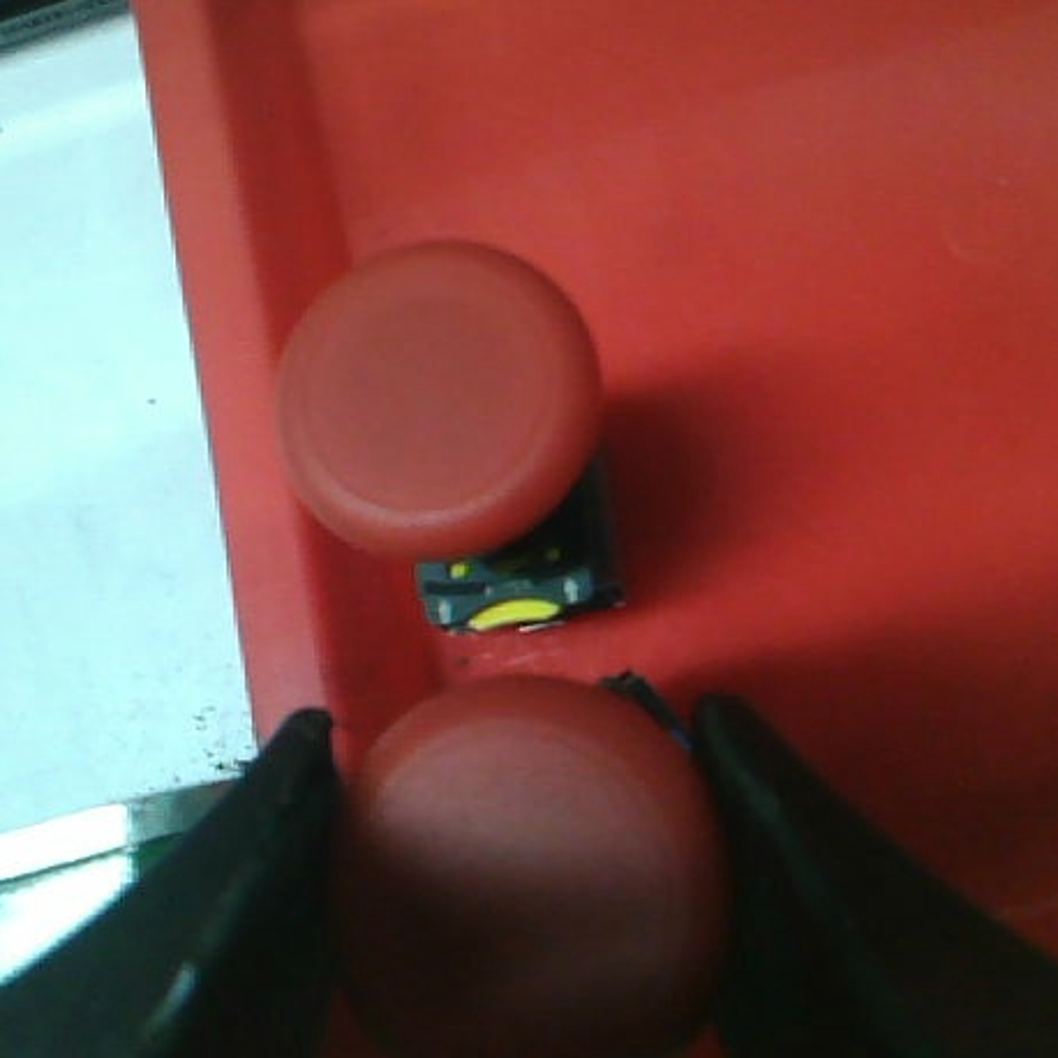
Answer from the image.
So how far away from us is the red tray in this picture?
20.6 cm.
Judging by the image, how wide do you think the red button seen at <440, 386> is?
3.8 cm.
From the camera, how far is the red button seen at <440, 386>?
12.9 cm.
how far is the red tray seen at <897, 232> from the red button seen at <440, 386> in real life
11.4 cm.
